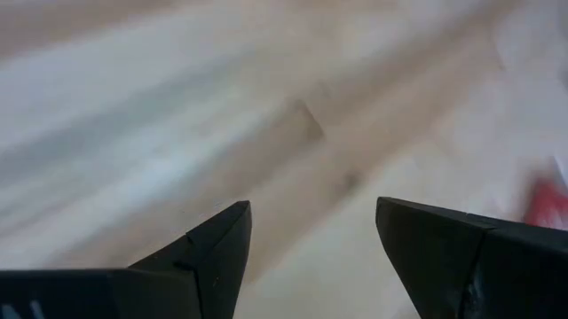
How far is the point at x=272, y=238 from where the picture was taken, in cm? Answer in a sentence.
The camera sees the point at x=272, y=238 at a depth of 19.0 centimetres.
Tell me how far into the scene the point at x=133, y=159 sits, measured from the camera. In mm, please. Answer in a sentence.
From the lens, the point at x=133, y=159 is about 169 millimetres away.
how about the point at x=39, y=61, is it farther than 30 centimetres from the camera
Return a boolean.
false
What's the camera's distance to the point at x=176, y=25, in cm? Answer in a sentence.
The point at x=176, y=25 is at a depth of 20.1 centimetres.
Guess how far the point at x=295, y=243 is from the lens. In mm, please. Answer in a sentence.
Along the camera's viewing axis, the point at x=295, y=243 is 196 millimetres out.
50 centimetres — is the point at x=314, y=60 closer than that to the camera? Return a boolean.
true
